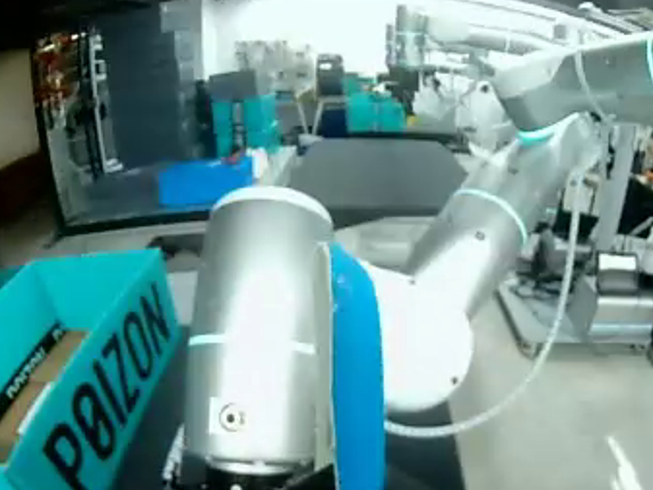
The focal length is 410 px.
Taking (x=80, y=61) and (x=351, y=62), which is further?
(x=351, y=62)

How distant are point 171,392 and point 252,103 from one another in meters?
1.482

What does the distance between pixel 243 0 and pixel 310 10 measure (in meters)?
0.860

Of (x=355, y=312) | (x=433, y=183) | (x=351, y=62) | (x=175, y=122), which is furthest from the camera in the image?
(x=351, y=62)

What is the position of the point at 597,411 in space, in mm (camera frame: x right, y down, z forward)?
(1092, 625, 1280)

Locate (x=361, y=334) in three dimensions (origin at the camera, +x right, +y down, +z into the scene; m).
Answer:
(0.008, 0.019, 0.087)

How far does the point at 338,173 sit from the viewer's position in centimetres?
154.3

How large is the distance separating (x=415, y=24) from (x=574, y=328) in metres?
1.496

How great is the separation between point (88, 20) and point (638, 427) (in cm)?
479.5

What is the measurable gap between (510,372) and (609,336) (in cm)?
56.5

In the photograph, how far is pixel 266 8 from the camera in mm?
4272

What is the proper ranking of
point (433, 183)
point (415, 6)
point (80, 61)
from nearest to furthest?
1. point (415, 6)
2. point (433, 183)
3. point (80, 61)

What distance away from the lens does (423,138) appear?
2.524m

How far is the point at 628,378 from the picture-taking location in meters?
1.421

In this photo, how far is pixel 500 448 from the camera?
118.4cm

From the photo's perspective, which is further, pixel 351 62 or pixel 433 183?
pixel 351 62

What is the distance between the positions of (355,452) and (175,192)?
4.625 ft

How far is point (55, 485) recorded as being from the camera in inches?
10.83

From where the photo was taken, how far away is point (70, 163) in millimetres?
3381

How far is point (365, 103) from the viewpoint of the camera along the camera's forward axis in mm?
2515

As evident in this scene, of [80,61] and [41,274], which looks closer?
[41,274]

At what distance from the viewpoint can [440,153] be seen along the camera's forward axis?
1.900 meters

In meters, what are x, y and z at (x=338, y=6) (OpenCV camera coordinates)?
(0.079, -2.798, 4.186)
